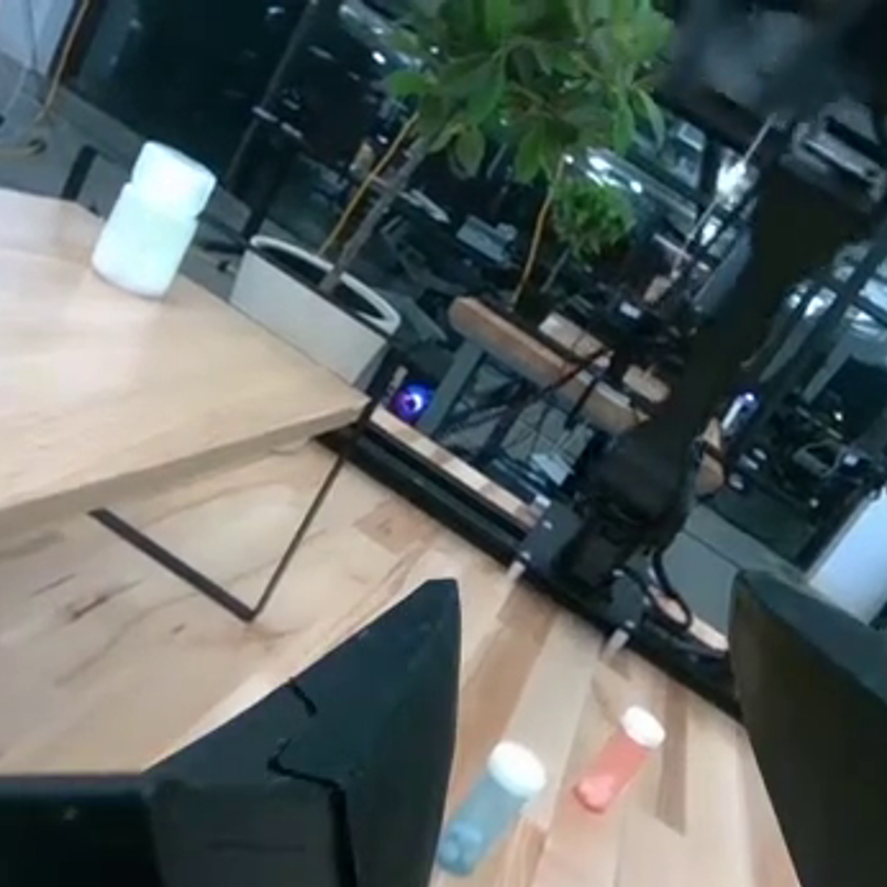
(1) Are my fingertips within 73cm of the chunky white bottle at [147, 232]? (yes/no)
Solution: yes
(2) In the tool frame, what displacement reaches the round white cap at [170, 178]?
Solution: left: 16.2cm; up: 5.2cm; forward: 28.2cm
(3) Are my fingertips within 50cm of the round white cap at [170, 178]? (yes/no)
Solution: yes
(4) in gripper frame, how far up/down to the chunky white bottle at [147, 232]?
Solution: up: 3.0cm
